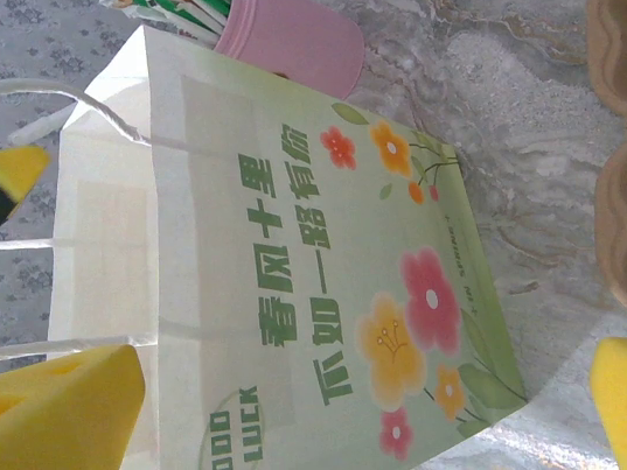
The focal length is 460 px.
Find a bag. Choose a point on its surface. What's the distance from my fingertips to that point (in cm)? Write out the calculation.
Where the fingertips would meet: pixel (367, 363), depth ≈ 9.3 cm
Bag: pixel (284, 253), depth ≈ 20.4 cm
Forward = object depth − fingertip depth = 20.4 − 9.3 = 11.1 cm
Right of the fingertips ≈ -3.6 cm
Down from the fingertips ≈ -0.7 cm
Distance = √(forward² + right² + down²) = √(11.1² + (-3.6)² + (-0.7)²) = 11.7 cm
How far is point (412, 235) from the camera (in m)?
0.29
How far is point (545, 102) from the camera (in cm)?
34.0
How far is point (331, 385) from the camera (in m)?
0.20
